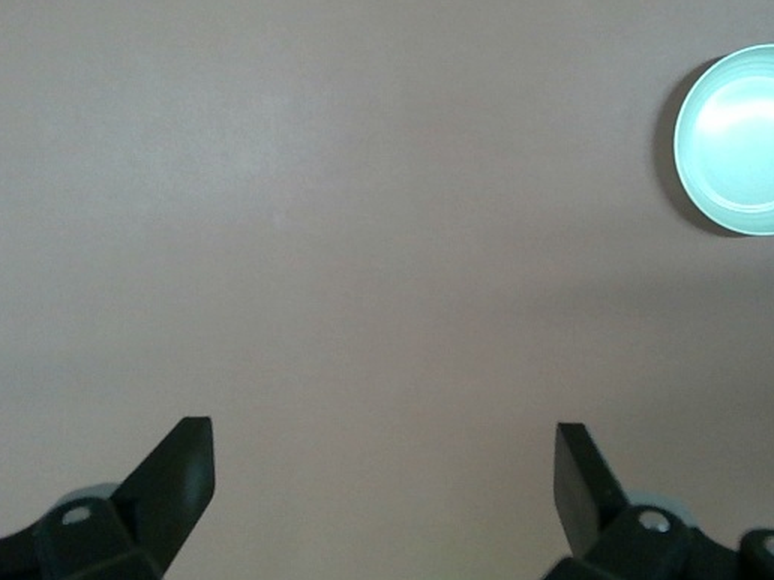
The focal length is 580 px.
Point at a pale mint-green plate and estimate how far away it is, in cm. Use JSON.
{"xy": [768, 135], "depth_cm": 62.0}
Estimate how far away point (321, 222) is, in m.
0.63
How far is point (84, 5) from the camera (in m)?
0.61
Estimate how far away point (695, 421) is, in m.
0.66
